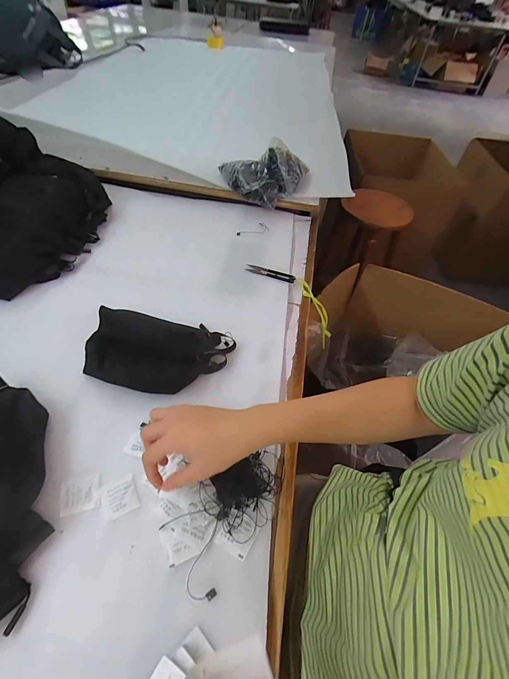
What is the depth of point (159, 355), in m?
0.475
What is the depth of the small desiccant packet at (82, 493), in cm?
38.5
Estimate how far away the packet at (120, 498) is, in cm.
38.9
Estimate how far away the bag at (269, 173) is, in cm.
81.7
